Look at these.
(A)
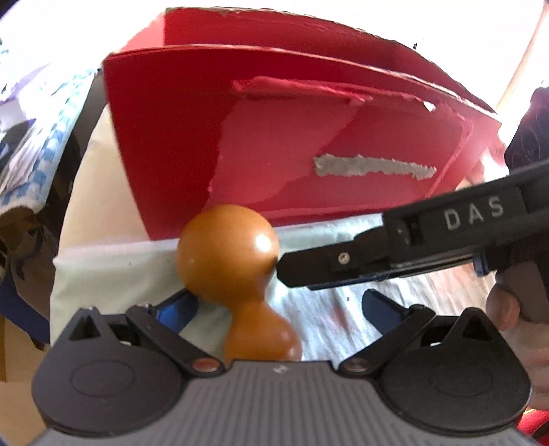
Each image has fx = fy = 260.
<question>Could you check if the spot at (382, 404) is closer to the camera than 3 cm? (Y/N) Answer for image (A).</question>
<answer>N</answer>
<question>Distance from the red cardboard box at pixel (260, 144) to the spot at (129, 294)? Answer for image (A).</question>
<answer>12.5 cm</answer>
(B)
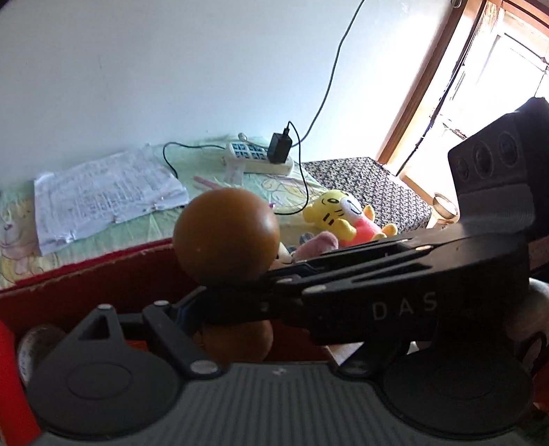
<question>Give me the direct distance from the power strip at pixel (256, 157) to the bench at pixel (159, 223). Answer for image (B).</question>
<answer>29.6 cm</answer>
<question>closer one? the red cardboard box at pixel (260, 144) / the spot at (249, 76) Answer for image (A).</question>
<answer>The spot at (249, 76)</answer>
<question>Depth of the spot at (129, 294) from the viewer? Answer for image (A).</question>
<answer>14.1 cm</answer>
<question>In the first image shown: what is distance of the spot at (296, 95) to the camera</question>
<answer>10.4 cm</answer>
